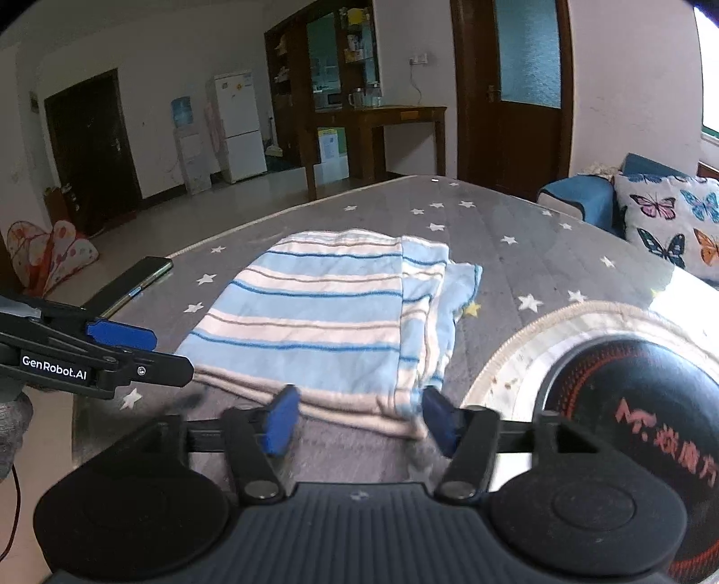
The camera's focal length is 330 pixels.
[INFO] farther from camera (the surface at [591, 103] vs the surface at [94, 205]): The surface at [94, 205].
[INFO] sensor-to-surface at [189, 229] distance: 2.57m.
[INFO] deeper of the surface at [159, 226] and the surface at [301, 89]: The surface at [301, 89].
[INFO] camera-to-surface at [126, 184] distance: 3.29m.
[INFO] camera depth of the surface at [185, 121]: 3.33m.
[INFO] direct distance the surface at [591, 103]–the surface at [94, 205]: 5.04m.
